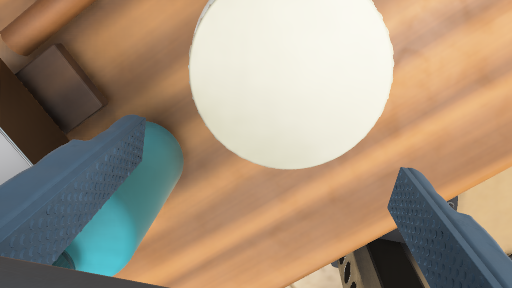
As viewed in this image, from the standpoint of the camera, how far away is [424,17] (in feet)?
1.03

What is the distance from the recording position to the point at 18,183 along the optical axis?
0.12 metres

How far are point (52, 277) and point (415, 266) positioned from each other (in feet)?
3.70

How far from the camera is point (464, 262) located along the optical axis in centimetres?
13.3

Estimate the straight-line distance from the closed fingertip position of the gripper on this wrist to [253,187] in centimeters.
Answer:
16.1

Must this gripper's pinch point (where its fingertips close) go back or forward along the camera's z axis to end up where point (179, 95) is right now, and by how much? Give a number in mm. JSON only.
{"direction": "forward", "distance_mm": 136}

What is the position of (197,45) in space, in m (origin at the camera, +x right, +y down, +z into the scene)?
(-0.019, -0.032, 0.134)

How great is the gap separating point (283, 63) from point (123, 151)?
83 mm

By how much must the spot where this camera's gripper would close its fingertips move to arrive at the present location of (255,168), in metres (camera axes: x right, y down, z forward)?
(-0.007, 0.012, 0.153)

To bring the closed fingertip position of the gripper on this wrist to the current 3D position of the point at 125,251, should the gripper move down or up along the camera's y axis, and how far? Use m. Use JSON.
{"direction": "down", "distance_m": 0.052}

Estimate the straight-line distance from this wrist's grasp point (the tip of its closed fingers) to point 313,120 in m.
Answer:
0.07

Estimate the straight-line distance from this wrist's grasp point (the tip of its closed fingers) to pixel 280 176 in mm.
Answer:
155

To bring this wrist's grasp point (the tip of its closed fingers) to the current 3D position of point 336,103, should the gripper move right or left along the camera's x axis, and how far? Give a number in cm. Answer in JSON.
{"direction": "right", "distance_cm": 2.0}

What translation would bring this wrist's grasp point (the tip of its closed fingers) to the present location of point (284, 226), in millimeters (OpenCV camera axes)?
(20, 66, 169)

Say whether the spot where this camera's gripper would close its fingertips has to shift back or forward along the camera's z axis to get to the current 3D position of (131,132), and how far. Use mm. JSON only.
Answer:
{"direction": "back", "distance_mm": 25}

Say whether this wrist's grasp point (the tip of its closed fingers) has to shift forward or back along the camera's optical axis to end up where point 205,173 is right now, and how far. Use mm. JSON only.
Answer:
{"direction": "forward", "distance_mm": 157}

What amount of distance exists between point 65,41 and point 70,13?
1.35 inches

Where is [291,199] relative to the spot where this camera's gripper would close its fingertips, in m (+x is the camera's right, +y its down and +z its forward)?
(0.025, 0.040, 0.160)

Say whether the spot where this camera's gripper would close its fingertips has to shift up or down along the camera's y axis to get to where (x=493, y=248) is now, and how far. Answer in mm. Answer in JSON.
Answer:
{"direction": "down", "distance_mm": 26}

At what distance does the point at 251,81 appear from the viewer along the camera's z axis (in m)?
0.14
